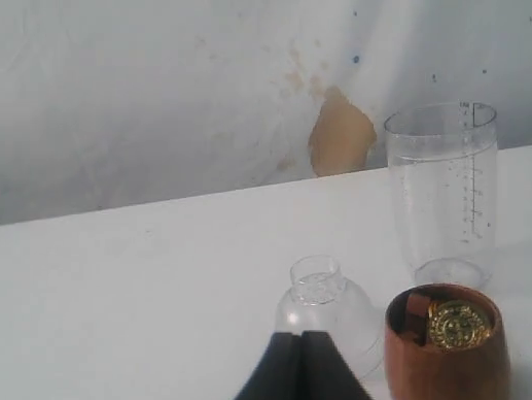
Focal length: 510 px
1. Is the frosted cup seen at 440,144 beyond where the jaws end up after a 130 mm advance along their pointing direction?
Yep
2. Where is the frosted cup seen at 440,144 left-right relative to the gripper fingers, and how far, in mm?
Right by 112 mm
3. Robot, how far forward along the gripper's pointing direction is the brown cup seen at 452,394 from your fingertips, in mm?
About 133 mm
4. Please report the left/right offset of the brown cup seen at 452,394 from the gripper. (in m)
Right by 0.088 m
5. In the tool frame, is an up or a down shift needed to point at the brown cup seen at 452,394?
Down
